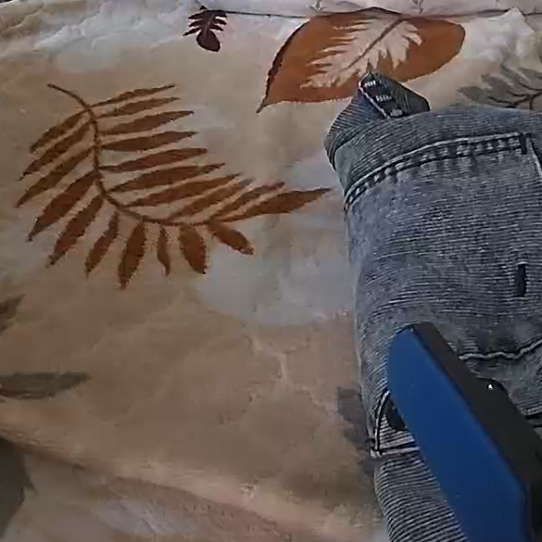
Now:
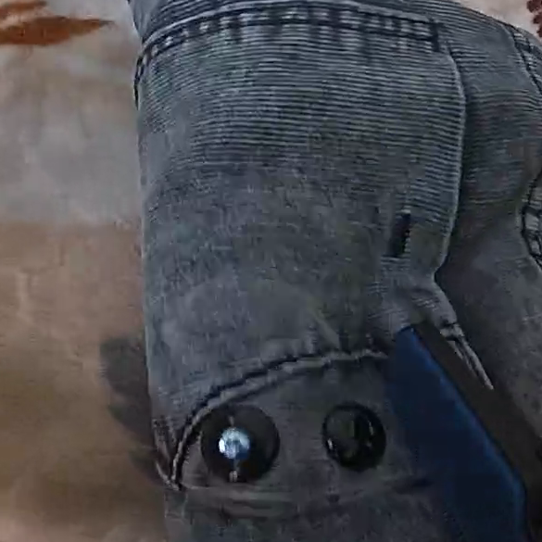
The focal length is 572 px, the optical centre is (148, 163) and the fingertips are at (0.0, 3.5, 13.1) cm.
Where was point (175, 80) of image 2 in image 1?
[363, 214]
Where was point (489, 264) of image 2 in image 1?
out of view
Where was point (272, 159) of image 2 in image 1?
[423, 247]
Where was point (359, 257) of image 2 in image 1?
[493, 298]
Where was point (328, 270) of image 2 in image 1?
[469, 309]
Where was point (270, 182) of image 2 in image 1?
[422, 260]
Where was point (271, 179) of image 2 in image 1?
[423, 259]
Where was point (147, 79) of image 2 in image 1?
[349, 218]
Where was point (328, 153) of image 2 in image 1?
[458, 236]
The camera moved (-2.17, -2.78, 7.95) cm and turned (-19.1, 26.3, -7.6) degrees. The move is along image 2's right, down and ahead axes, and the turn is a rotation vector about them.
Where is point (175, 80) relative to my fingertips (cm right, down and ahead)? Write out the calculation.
Match in image 1: (363, 214)
Lens distortion: too large to triangulate
Estimated depth ≈ 13.0 cm
Right of the camera = (x − centre x) × depth / focal length = (175 − 148) × 13.0 / 572 = 0.6 cm
Down from the camera = (y − centre y) × depth / focal length = (80 − 163) × 13.0 / 572 = -1.9 cm
Offset = (right, down, depth) − fingertips = (0.6, -1.9, 13.0) − (0.0, 3.5, 13.1) = (0.6, -5.4, -0.1) cm
Between the fingers? no
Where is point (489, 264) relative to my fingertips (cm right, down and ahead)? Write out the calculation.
Match in image 1: out of view, so can't triangulate
Estimated depth ≈ 12.3 cm
Right of the camera ≈ 8.5 cm
Down from the camera ≈ 2.5 cm
Offset = (right, down, depth) − fingertips = (8.5, 2.5, 12.3) − (0.0, 3.5, 13.1) = (8.5, -1.0, -0.8) cm
Between the fingers? no
